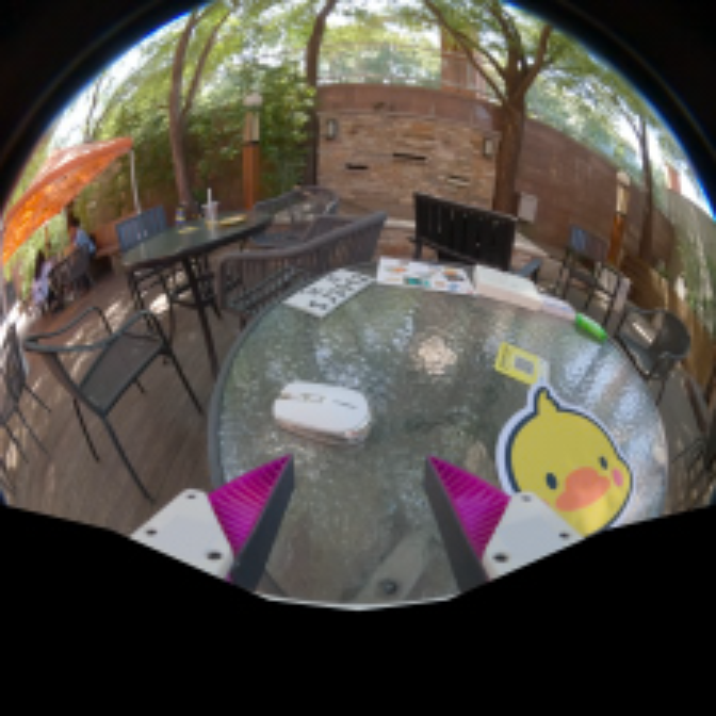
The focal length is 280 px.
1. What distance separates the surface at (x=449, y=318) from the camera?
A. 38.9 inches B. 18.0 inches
B
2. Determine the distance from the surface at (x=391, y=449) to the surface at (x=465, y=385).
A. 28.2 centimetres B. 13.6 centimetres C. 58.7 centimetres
B
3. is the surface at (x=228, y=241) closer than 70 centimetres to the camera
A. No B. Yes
A
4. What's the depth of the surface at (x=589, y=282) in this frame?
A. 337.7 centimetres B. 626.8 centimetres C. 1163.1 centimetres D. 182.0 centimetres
D
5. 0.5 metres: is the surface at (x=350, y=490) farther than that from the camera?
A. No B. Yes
A
